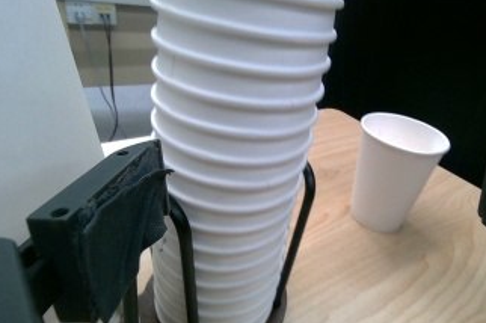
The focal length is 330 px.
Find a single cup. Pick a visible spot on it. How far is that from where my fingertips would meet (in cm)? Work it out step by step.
Where the fingertips would meet: at (317, 169), depth ≈ 11.4 cm
Single cup: at (393, 171), depth ≈ 31.3 cm
Ahead = object depth − fingertip depth = 31.3 − 11.4 = 19.9 cm
Right of the fingertips ≈ 8.9 cm
Down from the fingertips ≈ 1.5 cm
Straight-line distance = √(ahead² + right² + down²) = √(19.9² + 8.9² + 1.5²) = 21.9 cm
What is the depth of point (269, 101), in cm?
13.9
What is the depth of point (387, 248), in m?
0.337
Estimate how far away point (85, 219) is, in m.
0.062
